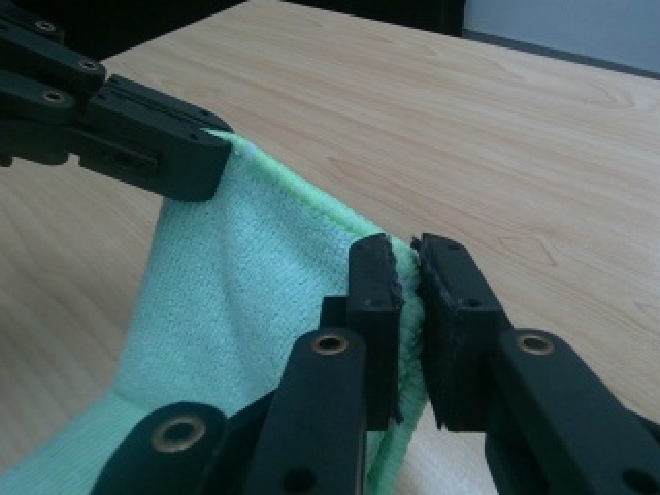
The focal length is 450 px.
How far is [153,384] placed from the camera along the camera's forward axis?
0.170 m

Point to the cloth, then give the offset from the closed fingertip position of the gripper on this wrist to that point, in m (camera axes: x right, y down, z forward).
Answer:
(229,279), offset (-0.047, 0.003, 0.021)

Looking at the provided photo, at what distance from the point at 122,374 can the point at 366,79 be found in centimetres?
29.2

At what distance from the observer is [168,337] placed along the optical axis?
6.15 inches

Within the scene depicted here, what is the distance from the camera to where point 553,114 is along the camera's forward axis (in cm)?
30.1

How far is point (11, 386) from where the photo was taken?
0.690 feet

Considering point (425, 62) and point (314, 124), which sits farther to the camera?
point (425, 62)

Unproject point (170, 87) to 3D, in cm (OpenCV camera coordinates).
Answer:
(-14.2, -14.3, 41.3)

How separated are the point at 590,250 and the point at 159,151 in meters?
0.198

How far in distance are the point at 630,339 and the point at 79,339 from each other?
0.249 m

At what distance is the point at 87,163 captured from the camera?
13.8 centimetres

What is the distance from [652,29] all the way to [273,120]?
4.926ft

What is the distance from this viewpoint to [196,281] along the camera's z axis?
14.2 cm

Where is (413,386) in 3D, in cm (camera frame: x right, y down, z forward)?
(1.7, 2.9, 9.1)

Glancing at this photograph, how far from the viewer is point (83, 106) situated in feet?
0.478

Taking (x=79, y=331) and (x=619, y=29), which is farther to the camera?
(x=619, y=29)

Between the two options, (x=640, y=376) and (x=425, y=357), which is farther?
(x=640, y=376)

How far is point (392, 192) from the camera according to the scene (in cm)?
26.6
